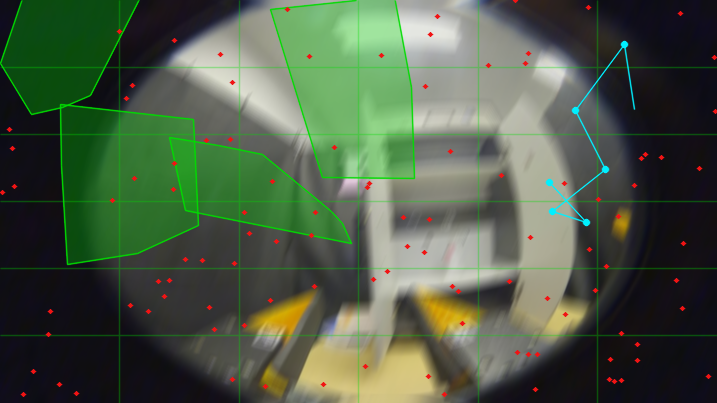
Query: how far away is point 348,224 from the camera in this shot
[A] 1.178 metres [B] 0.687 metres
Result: [A]
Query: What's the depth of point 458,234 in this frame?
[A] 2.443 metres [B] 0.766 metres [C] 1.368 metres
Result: [B]
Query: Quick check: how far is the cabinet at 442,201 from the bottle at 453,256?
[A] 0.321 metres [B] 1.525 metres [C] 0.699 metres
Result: [A]
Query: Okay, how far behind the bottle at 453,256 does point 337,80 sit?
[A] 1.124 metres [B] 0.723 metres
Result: [A]
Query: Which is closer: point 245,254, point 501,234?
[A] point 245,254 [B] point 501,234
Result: [B]
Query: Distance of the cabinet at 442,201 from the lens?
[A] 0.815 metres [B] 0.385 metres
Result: [A]
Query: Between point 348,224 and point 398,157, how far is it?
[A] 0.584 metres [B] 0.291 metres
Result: [A]
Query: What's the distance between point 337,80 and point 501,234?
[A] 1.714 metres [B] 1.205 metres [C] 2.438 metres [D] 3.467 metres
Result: [C]
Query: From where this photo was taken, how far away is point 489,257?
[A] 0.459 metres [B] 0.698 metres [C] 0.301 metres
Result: [B]
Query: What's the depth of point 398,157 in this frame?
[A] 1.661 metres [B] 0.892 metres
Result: [B]
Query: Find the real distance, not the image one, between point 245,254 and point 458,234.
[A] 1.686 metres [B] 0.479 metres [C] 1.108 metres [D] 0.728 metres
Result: [C]
